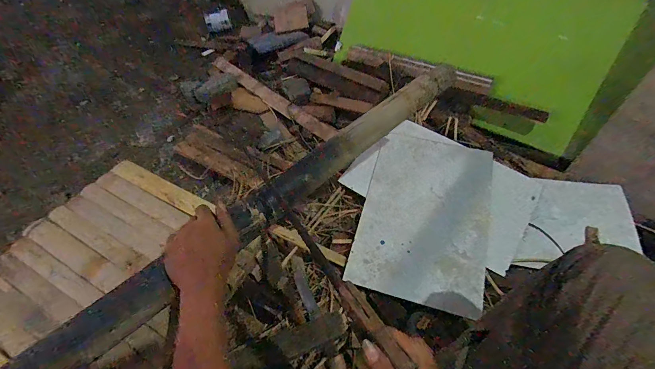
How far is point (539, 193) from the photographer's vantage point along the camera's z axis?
0.884 m

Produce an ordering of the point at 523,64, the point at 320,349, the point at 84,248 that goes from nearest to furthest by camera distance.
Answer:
1. the point at 84,248
2. the point at 320,349
3. the point at 523,64

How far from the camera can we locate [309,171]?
102.9 cm

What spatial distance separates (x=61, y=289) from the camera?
48.8 cm

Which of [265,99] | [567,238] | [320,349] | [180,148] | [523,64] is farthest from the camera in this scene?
[265,99]

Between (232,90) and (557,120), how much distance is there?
1221 mm

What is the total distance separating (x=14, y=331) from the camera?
0.452 metres

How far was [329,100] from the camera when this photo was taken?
1.234 meters

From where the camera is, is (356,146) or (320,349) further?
(356,146)

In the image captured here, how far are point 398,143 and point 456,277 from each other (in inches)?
16.78

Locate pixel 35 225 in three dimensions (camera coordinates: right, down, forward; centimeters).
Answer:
(-52.1, 7.3, 56.1)

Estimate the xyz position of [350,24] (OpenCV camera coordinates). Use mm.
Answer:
(95, -656, 1286)

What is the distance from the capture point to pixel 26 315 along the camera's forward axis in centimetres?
46.6

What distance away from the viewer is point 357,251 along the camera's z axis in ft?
2.716

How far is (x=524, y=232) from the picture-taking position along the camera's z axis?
846mm

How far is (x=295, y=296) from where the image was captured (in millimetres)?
779

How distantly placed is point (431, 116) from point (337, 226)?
19.56 inches

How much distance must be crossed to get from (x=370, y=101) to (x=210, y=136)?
61.2 cm

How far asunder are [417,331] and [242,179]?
0.705 m

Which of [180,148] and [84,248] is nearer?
[84,248]

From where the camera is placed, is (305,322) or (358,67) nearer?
(305,322)

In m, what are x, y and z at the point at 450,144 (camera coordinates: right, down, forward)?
(0.386, -0.127, 0.987)

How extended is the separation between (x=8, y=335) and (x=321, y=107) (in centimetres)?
104.1
